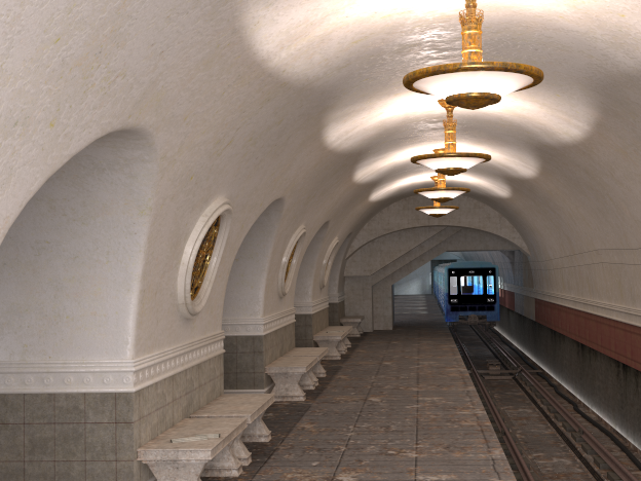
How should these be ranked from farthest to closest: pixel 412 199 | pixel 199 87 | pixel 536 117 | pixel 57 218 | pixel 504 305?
1. pixel 504 305
2. pixel 412 199
3. pixel 536 117
4. pixel 57 218
5. pixel 199 87

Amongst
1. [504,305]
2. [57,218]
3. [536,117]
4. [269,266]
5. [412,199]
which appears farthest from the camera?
[504,305]

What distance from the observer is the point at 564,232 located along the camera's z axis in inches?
716

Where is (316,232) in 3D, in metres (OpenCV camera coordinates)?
(-0.07, -0.16, 18.66)

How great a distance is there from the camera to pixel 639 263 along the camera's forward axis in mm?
12986

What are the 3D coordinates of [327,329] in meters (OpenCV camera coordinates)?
(0.16, 2.08, 21.32)

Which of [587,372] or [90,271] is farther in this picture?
[587,372]

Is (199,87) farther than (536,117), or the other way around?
(536,117)

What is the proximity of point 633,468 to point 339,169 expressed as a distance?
6.15m

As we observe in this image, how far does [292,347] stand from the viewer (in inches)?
640

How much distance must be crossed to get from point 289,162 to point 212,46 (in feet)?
15.9

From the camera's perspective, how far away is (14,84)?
4226 mm

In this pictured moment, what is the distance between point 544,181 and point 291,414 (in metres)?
6.67

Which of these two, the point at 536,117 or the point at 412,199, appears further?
the point at 412,199

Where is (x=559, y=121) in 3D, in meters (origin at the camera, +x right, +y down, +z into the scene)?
(2.97, -1.47, 11.17)

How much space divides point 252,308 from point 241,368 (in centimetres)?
88

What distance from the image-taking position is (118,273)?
7346 mm

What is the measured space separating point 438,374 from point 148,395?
919cm

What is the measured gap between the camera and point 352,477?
27.6 ft

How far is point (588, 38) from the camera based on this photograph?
7.59 meters

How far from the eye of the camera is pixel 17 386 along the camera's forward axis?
7473 mm

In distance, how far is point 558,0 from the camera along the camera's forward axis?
6867 millimetres

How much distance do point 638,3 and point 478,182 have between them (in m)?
14.7
